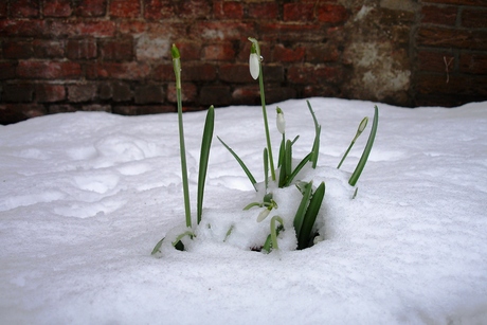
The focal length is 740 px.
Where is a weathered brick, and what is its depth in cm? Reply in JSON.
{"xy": [49, 70], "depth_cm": 215.5}
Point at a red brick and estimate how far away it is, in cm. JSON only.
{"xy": [289, 32], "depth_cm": 217.7}
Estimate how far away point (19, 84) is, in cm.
215.4
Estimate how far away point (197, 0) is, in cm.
214.0
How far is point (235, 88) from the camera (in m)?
2.21
